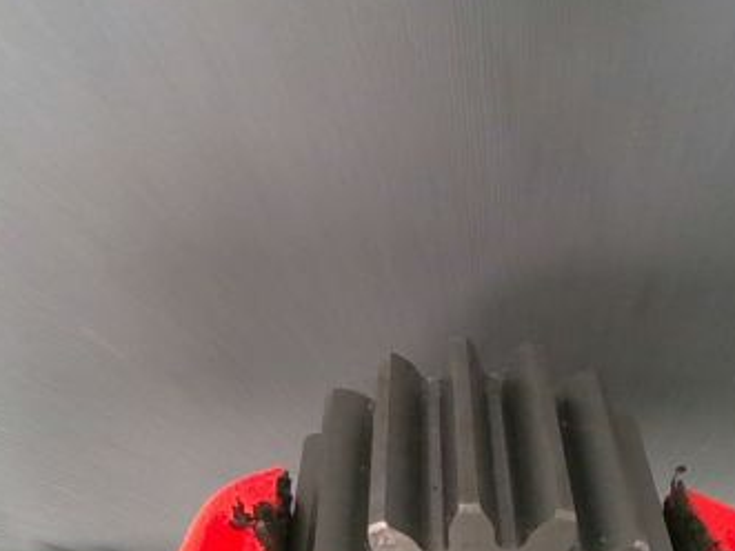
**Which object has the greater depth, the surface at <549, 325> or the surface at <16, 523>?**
the surface at <16, 523>

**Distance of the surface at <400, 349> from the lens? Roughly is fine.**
approximately 12 centimeters

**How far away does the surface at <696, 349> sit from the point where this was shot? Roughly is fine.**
approximately 12 centimeters

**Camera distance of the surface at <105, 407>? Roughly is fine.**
approximately 13 centimeters

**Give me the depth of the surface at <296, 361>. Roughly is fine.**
approximately 12 centimeters

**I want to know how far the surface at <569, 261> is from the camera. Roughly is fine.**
approximately 11 centimeters

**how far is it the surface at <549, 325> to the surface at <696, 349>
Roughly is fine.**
approximately 2 centimeters

